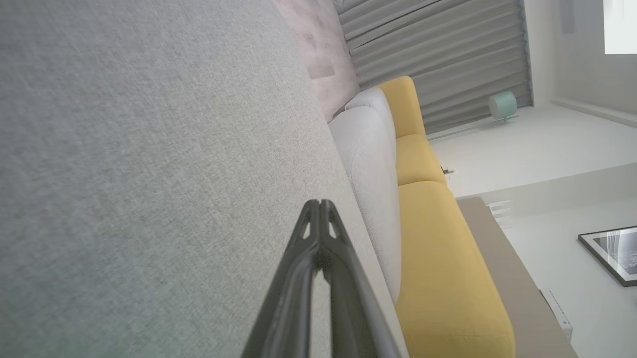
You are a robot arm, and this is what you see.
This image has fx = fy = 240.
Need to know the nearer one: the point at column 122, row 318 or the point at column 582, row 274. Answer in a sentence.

Depth-wise, of the point at column 122, row 318 and the point at column 582, row 274, the nearer is the point at column 122, row 318.

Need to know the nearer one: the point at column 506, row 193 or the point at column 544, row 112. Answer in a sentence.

Depth-wise, of the point at column 506, row 193 and the point at column 544, row 112, the nearer is the point at column 506, row 193.

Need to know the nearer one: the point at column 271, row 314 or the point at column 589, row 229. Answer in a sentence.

Depth-wise, of the point at column 271, row 314 and the point at column 589, row 229, the nearer is the point at column 271, row 314.

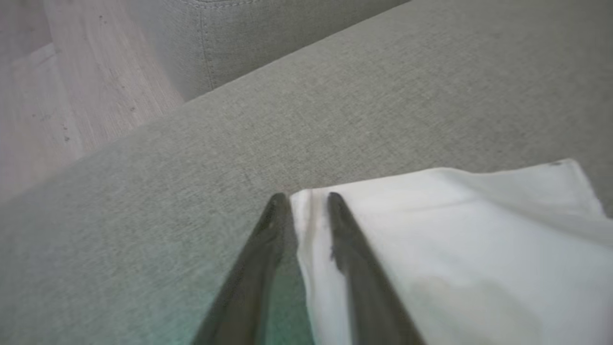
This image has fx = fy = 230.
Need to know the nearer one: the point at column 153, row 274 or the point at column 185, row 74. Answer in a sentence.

Depth-wise, of the point at column 153, row 274 and the point at column 185, row 74, the nearer is the point at column 153, row 274.

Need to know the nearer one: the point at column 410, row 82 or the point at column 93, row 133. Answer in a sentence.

Depth-wise, of the point at column 410, row 82 and the point at column 93, row 133, the nearer is the point at column 410, row 82.

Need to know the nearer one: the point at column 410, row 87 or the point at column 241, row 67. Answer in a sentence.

Depth-wise, of the point at column 410, row 87 and the point at column 241, row 67, the nearer is the point at column 410, row 87.

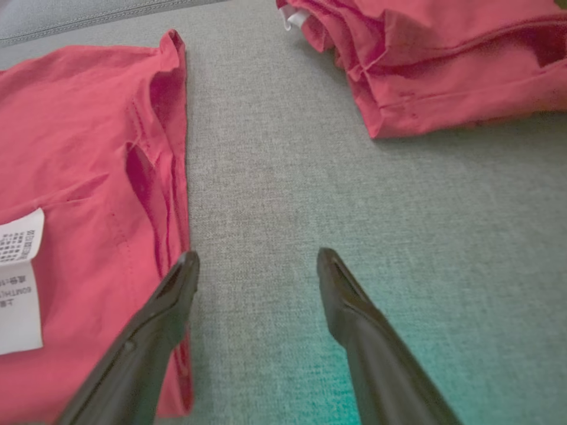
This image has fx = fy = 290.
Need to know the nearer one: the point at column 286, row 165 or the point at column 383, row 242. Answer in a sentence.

Depth-wise, of the point at column 286, row 165 and the point at column 383, row 242, the nearer is the point at column 383, row 242.

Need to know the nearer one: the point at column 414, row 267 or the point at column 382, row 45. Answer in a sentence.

Depth-wise, of the point at column 414, row 267 and the point at column 382, row 45, the nearer is the point at column 414, row 267.

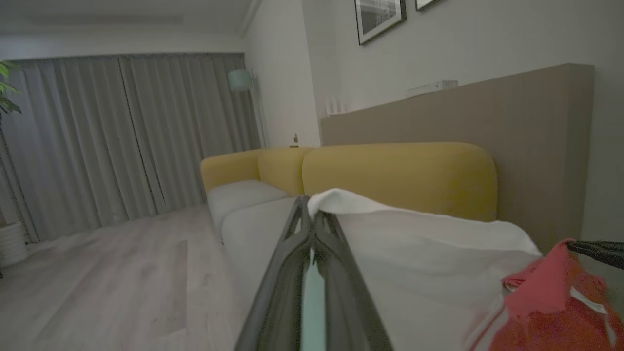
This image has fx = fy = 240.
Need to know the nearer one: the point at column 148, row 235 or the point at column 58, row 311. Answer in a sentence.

Depth-wise, of the point at column 148, row 235 and the point at column 58, row 311, the nearer is the point at column 58, row 311.

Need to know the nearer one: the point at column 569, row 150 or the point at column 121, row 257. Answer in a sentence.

Depth-wise, of the point at column 569, row 150 and the point at column 121, row 257, the nearer is the point at column 569, row 150.

